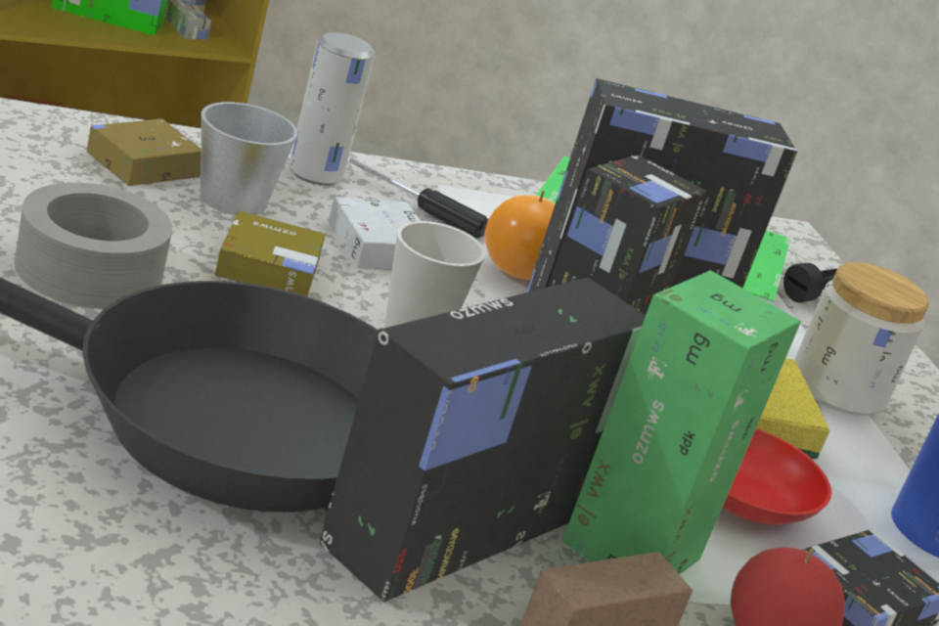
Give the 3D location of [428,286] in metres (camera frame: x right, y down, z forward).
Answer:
(-0.031, -0.020, 1.160)

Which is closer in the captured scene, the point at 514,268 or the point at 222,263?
the point at 222,263

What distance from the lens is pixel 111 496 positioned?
0.95 meters

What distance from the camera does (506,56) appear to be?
3.75 metres

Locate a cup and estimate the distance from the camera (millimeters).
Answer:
[241,161], 1293 millimeters

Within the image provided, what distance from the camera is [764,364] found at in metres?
0.95

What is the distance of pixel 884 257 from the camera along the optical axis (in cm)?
362.1

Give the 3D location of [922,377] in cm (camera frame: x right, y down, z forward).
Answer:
(42.0, 5.9, 141.6)

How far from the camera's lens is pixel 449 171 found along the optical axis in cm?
153.9

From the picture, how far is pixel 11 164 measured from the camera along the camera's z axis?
1.30m

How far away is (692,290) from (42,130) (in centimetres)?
68.0

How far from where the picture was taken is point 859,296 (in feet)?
4.15

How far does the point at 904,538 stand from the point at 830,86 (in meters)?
2.51

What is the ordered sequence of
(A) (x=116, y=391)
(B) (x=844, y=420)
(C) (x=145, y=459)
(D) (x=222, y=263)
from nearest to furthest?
(C) (x=145, y=459), (A) (x=116, y=391), (D) (x=222, y=263), (B) (x=844, y=420)

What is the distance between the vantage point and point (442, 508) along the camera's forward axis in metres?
0.92

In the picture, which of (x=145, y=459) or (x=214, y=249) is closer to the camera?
(x=145, y=459)

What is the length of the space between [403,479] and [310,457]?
0.509 feet

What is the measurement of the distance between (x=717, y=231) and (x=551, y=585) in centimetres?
41.0

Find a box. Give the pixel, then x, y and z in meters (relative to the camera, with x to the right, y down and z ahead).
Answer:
[475,432], at (0.004, 0.070, 0.899)
